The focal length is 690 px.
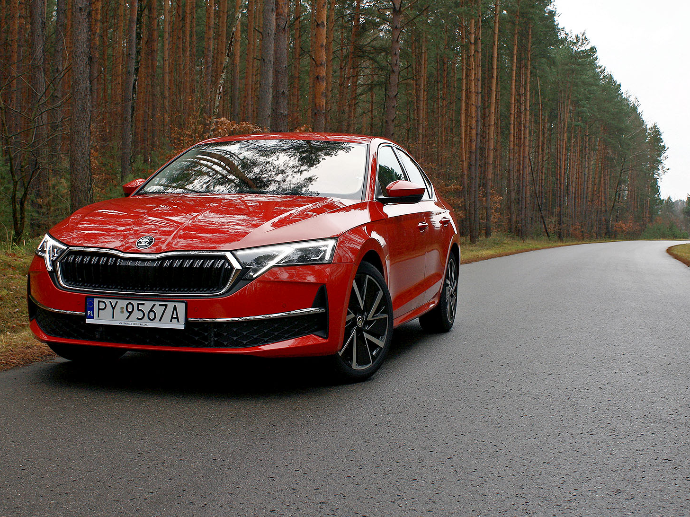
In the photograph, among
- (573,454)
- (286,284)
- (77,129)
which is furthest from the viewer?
(77,129)

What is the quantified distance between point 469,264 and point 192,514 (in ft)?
54.1

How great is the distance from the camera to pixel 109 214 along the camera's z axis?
14.6 ft

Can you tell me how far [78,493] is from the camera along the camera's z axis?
103 inches

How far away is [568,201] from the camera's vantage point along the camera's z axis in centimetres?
6326

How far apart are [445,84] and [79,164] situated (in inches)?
1337

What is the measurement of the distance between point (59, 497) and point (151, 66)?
33787mm

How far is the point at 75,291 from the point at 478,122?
29283 mm

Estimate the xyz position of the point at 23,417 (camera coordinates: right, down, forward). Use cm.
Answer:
(-167, 83, 354)

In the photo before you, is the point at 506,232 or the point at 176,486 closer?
the point at 176,486

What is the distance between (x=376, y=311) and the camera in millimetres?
4758

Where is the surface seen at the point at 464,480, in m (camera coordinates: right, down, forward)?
(0.50, 0.94, 2.91)

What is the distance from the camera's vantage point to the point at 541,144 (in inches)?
2171

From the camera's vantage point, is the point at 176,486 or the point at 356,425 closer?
the point at 176,486

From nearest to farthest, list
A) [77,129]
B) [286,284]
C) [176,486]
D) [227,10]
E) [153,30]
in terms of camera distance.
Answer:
[176,486], [286,284], [77,129], [153,30], [227,10]

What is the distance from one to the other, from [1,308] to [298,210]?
4.25m

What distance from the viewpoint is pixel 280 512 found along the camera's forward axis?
8.25 feet

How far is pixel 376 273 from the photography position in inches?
184

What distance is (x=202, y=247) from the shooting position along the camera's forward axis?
3.85 metres

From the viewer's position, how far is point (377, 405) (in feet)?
13.3

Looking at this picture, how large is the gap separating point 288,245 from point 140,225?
37.2 inches

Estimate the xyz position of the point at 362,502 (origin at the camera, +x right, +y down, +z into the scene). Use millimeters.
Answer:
(68, 935, 2633)

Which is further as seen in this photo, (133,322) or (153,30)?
(153,30)
